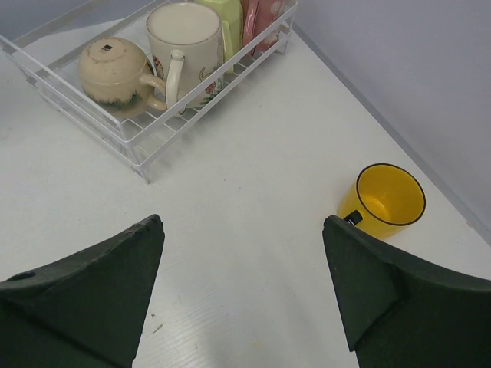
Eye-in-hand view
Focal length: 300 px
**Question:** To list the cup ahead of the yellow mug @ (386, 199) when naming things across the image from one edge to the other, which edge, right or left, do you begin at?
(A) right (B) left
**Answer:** B

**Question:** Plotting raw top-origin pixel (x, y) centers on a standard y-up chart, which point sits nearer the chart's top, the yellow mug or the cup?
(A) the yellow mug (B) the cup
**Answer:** A

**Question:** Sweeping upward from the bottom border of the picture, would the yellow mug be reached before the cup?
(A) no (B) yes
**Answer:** B

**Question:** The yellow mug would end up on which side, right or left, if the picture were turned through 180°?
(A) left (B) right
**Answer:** A

